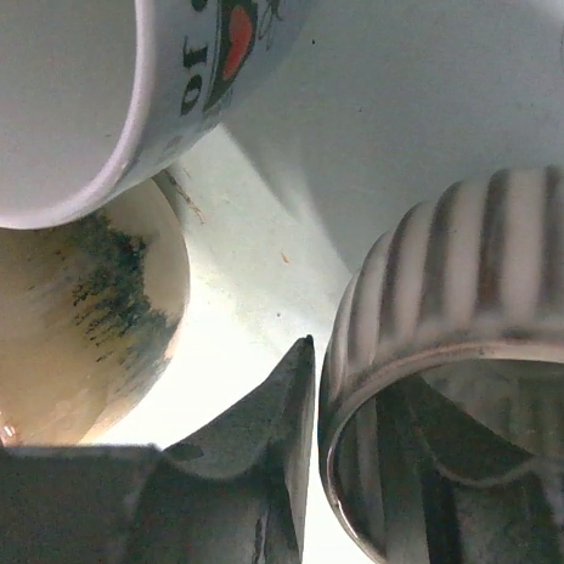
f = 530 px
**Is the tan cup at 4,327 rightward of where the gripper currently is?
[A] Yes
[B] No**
[B]

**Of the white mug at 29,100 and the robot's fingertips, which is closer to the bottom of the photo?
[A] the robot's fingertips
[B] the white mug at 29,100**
[A]

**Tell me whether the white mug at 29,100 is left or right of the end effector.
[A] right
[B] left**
[B]

